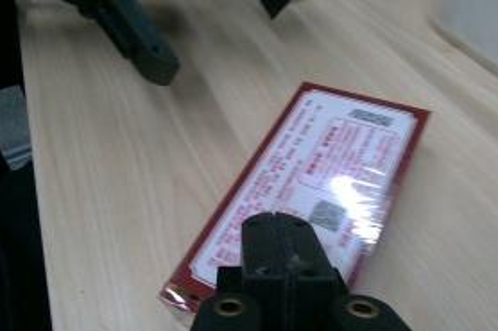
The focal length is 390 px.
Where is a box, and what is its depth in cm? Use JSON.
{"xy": [321, 179], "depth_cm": 15.1}
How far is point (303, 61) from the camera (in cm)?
23.0
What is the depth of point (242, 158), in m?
0.196
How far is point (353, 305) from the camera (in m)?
0.069
